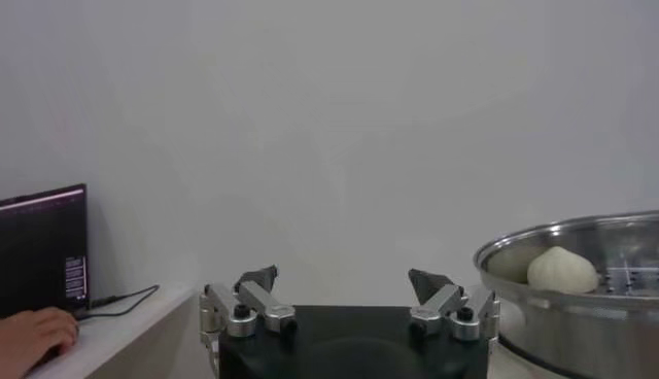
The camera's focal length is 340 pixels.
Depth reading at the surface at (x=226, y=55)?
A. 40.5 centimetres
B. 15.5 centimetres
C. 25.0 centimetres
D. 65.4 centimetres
D.
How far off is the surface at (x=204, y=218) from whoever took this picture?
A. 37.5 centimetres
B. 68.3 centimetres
B.
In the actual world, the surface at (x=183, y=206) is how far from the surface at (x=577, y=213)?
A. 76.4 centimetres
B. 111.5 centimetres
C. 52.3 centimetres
A.
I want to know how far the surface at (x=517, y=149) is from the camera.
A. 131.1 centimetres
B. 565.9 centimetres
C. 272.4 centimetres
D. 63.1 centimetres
D.
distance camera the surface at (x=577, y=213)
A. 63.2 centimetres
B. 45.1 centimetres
A.
